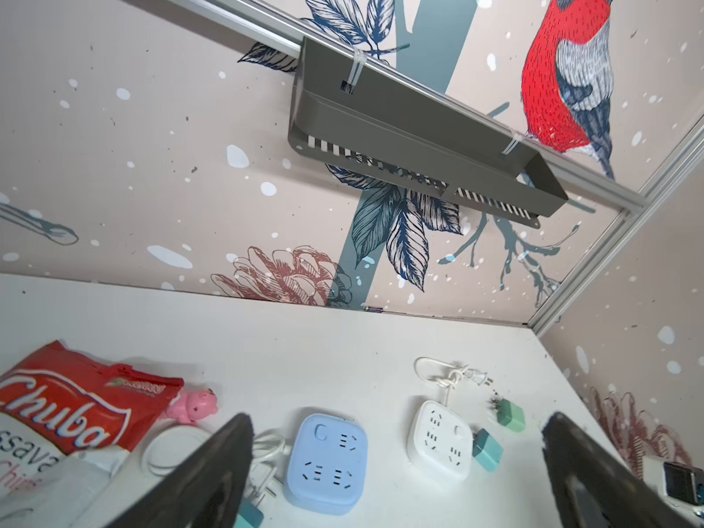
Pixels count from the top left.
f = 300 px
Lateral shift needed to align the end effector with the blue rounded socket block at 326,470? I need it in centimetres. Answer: 8.5 cm left
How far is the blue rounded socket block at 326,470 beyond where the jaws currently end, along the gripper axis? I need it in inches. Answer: approx. 6.3 in
